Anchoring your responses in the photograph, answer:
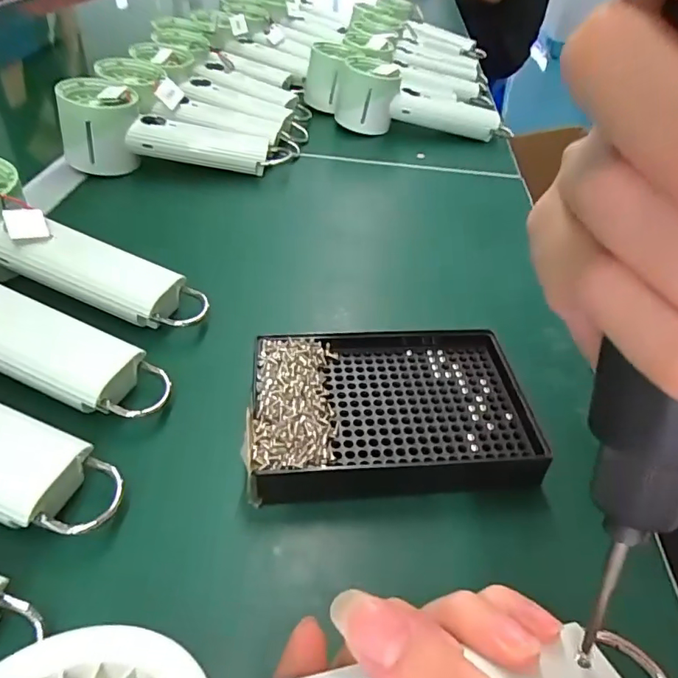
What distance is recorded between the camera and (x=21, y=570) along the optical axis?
0.670 ft

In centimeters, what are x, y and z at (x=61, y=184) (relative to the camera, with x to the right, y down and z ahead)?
(-24.3, -13.5, 44.9)

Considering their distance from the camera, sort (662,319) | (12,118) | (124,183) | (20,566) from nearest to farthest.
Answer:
(662,319)
(20,566)
(124,183)
(12,118)

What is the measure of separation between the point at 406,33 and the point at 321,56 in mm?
224

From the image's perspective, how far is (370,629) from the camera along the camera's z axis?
13.8 cm

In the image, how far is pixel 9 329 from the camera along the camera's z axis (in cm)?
26.0

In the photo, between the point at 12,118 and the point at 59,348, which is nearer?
the point at 59,348

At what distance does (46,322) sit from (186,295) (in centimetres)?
8.1

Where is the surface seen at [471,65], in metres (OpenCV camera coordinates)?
(0.183, -0.380, 0.712)

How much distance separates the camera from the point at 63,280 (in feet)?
1.00

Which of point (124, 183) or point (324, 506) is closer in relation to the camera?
point (324, 506)

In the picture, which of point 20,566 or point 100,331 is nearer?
point 20,566

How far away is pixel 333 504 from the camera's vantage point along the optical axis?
0.24 m

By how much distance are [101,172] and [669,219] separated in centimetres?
46.2

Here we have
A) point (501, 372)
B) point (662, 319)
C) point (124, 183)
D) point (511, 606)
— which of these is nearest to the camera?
point (662, 319)

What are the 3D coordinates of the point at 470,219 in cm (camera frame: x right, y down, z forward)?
(12.2, -11.0, 47.5)

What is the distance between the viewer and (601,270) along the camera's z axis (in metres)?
0.10

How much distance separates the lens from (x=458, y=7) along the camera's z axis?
4.648 ft

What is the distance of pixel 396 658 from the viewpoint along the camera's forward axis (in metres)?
0.13

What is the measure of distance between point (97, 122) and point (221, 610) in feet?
1.29

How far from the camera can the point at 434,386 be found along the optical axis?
0.28 meters

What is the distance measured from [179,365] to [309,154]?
0.993 ft

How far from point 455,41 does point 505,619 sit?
32.87 inches
